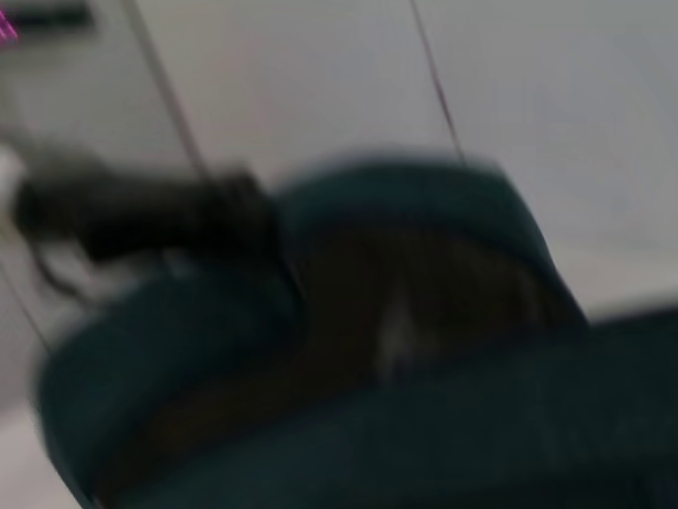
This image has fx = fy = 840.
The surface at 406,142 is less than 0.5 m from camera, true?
No.
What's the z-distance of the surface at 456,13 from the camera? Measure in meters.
0.696
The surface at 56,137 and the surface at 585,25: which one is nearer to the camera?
surface at 585,25
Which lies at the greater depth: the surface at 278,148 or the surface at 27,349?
surface at 27,349
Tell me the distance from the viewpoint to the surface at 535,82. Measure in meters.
0.661
